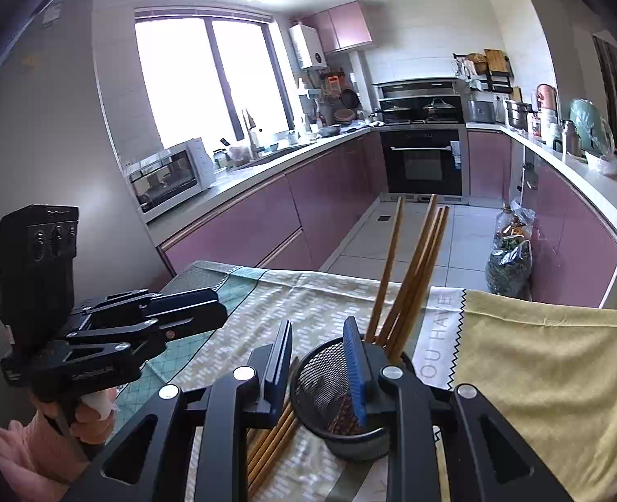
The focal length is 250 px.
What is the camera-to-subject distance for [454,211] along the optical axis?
1979 millimetres

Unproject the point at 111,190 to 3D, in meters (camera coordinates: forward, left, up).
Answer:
(0.496, 0.521, 0.169)

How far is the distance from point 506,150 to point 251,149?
210.4cm

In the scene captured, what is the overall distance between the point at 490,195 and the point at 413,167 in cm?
79.7

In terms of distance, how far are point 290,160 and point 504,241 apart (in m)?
1.233

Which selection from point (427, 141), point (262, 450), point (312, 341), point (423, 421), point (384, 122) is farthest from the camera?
point (384, 122)

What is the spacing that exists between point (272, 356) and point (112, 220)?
671 mm

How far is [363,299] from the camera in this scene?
0.354 m

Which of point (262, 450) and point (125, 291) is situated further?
point (125, 291)

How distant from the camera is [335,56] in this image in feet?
7.306

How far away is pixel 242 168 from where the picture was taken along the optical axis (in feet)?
4.950

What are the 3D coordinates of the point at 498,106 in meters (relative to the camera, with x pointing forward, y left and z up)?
(1.564, -1.782, 1.430)

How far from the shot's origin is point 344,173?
1.818 m

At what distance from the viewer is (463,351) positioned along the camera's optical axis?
9.03 inches

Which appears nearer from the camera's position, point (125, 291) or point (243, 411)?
point (243, 411)

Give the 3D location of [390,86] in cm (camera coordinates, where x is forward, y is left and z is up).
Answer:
(215.4, -85.7, 177.9)

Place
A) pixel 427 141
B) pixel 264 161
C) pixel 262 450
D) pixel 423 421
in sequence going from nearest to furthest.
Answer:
pixel 423 421 < pixel 262 450 < pixel 264 161 < pixel 427 141

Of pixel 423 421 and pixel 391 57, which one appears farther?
pixel 391 57

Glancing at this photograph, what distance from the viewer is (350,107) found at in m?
2.481

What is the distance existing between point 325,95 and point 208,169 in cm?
198.6

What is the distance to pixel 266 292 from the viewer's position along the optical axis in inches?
16.88

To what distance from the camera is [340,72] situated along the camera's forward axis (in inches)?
91.63

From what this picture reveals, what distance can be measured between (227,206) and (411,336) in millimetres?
857
